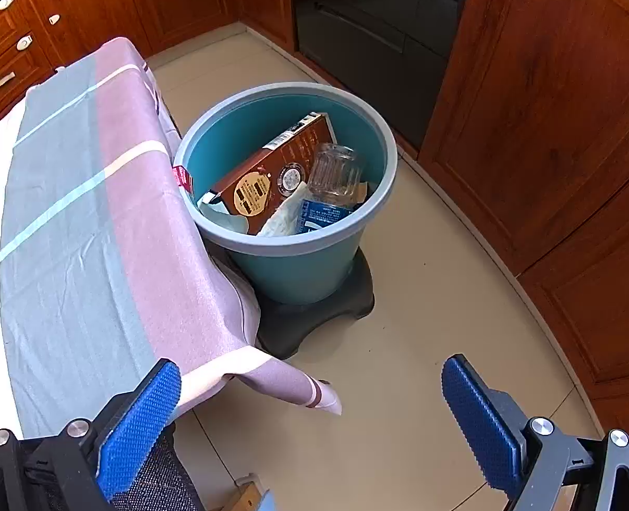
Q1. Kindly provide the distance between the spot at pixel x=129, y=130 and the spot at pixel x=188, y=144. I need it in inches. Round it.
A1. 3 in

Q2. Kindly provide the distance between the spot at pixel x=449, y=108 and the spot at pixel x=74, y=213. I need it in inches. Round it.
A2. 25 in

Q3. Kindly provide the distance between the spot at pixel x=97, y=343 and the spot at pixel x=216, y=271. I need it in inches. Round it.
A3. 4 in

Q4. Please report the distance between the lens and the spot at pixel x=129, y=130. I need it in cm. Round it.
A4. 27 cm

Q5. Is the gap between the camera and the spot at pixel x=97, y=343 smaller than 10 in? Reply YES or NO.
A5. YES

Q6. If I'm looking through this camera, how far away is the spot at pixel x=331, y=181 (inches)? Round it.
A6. 14 in

